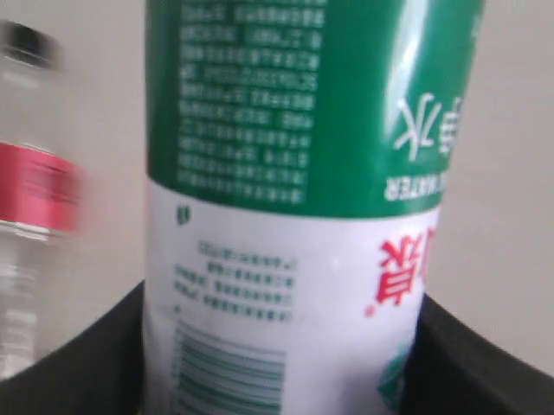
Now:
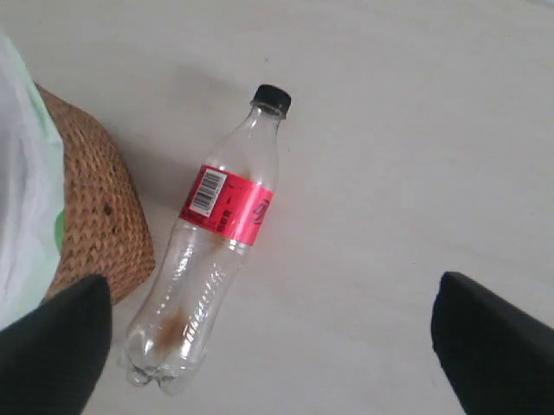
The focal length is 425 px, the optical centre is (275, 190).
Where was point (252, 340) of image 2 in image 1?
hidden
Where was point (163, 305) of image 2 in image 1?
out of view
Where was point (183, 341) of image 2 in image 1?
[4, 356]
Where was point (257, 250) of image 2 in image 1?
[84, 233]
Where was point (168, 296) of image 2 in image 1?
out of view
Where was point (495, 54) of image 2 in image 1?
out of view
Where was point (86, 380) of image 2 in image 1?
on the gripper
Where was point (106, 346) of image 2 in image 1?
on the gripper
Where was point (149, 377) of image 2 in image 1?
out of view
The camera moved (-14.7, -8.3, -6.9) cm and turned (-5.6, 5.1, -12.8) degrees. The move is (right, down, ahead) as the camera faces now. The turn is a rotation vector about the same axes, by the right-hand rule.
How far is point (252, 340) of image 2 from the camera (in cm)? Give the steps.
Match in image 1: hidden, so can't triangulate
Depth ≈ 35.1 cm
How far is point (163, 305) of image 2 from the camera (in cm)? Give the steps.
Match in image 1: out of view, so can't triangulate
Depth ≈ 34.2 cm
